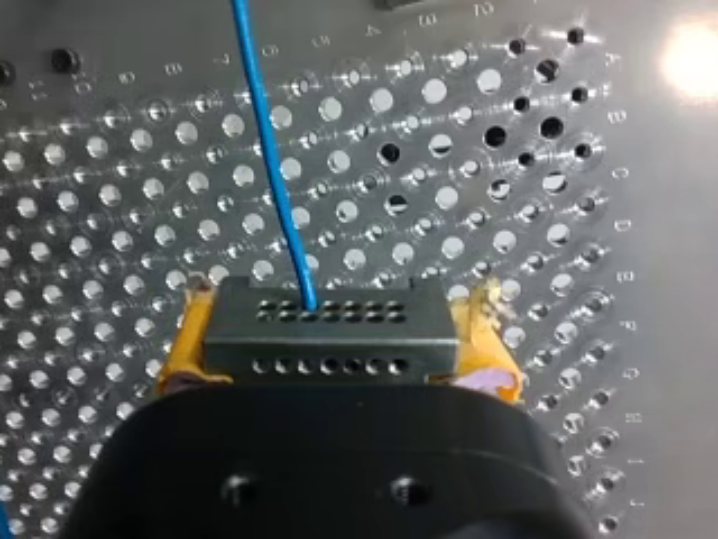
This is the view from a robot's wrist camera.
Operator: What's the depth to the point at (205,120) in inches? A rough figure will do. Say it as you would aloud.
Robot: eleven inches
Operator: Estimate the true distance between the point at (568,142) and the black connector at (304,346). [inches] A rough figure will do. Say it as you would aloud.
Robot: seven inches
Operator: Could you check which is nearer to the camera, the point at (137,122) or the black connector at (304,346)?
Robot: the black connector at (304,346)
